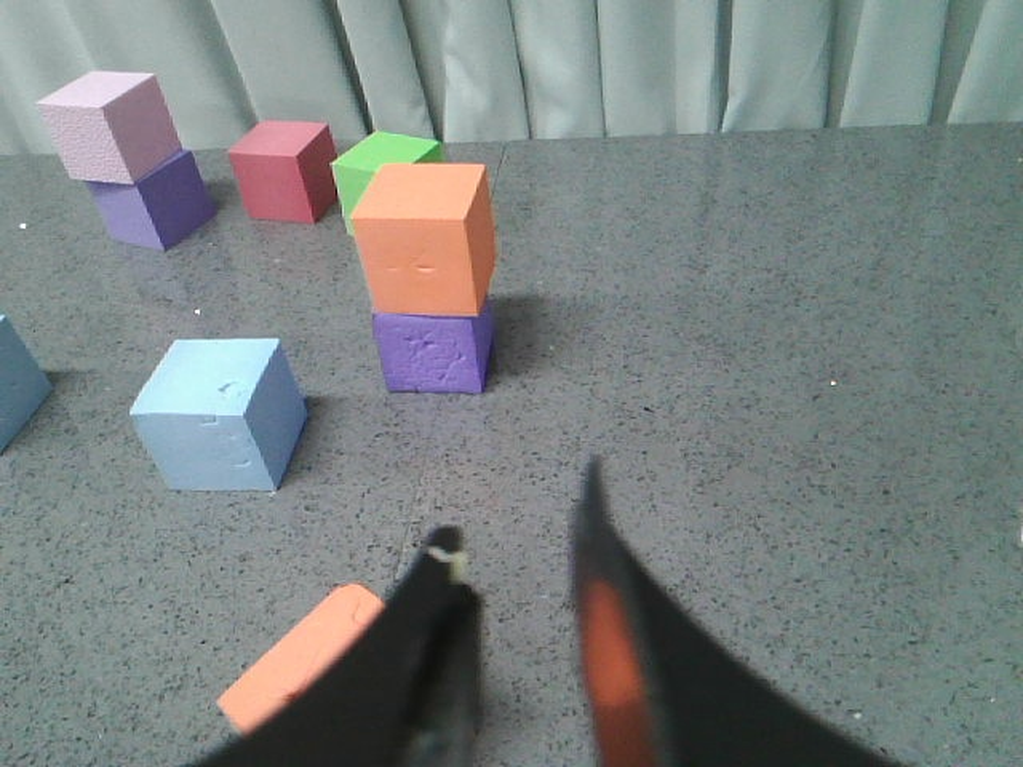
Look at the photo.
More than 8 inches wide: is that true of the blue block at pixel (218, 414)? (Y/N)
N.
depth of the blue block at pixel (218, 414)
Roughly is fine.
16 inches.
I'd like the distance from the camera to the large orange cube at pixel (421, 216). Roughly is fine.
16 inches.
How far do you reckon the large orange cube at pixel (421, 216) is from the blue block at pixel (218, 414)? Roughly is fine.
6 inches.
